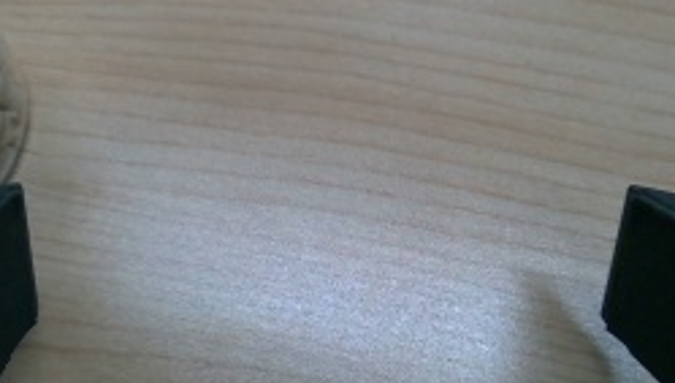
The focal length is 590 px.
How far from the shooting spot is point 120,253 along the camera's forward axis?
10.5cm

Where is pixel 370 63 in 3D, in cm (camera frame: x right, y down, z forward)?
(0.7, -2.8, 13.0)

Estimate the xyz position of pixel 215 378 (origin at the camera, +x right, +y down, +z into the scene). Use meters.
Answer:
(-0.020, 0.031, 0.098)

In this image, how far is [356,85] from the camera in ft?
0.418

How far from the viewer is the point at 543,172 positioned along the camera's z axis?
0.122 metres

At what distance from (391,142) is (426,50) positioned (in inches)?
1.03

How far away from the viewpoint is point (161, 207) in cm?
11.0

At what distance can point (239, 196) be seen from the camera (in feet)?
0.371

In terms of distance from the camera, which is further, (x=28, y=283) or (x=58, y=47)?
(x=58, y=47)

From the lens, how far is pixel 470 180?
12.0 centimetres

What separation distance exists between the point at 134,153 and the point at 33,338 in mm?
39

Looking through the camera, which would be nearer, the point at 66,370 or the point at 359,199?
the point at 66,370

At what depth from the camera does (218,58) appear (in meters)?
0.127

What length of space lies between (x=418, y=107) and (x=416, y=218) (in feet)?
0.084

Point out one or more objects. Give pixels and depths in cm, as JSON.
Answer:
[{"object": "table", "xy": [397, 118], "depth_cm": 12.5}]

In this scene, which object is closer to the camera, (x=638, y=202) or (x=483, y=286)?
(x=638, y=202)

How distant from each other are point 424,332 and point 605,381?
0.100 feet

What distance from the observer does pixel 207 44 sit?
12.8cm
